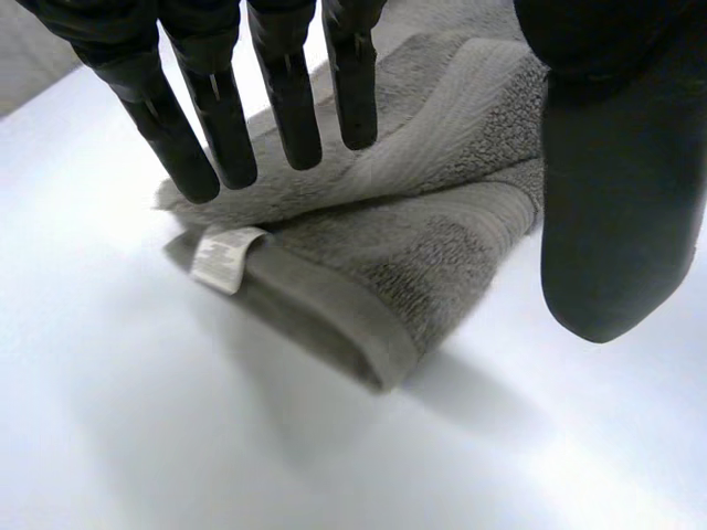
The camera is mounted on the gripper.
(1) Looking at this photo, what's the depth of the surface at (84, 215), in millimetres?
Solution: approx. 381 millimetres
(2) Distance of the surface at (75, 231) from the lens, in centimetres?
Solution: approx. 37.3 centimetres
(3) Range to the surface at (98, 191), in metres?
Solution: approx. 0.395 metres
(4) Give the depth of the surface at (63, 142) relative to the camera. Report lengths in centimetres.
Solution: approx. 45.2 centimetres
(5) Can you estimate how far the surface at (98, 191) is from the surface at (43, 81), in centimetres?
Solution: approx. 24.6 centimetres
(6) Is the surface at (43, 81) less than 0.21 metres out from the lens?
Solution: no
